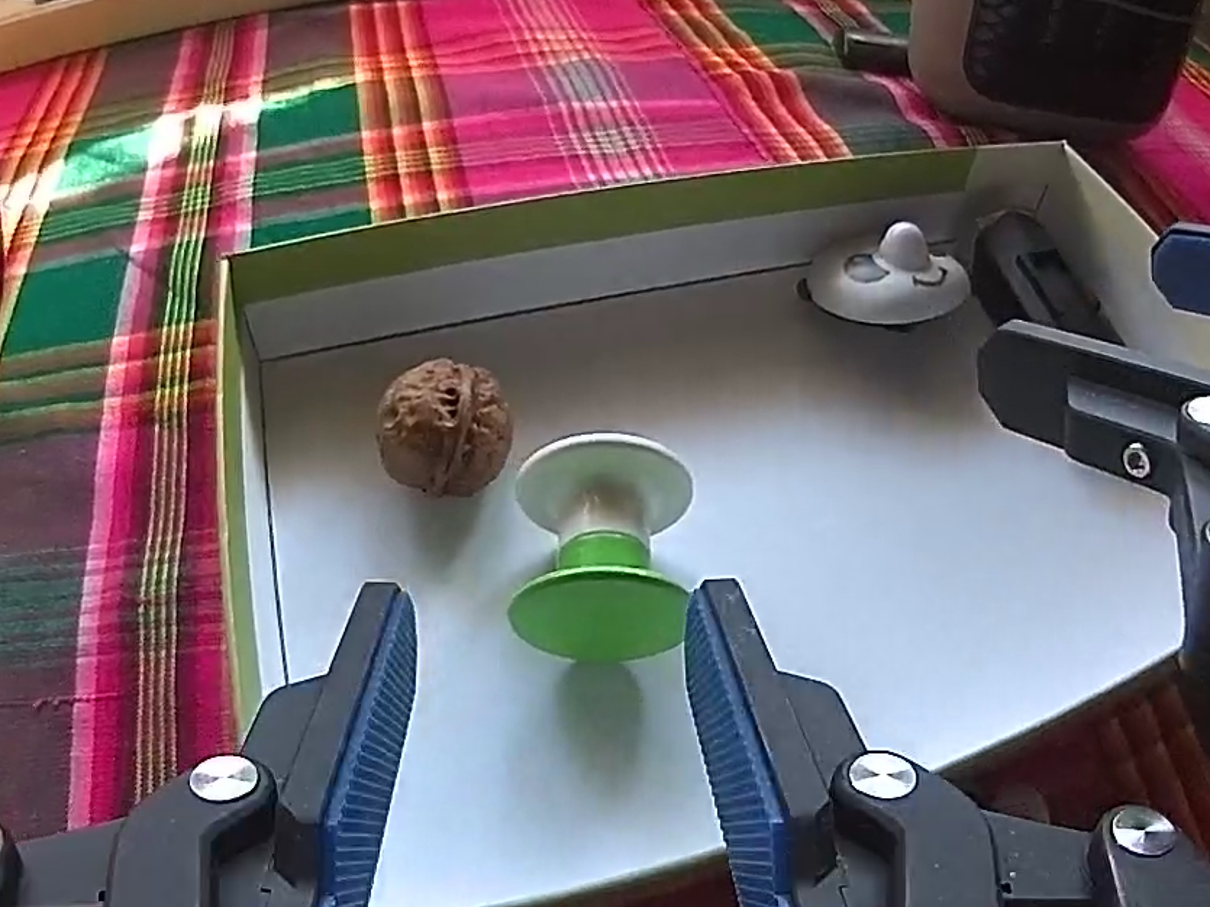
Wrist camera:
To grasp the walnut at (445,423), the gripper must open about 1 in.
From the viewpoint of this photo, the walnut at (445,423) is 7 in away.
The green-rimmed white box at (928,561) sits 7 in from the camera.
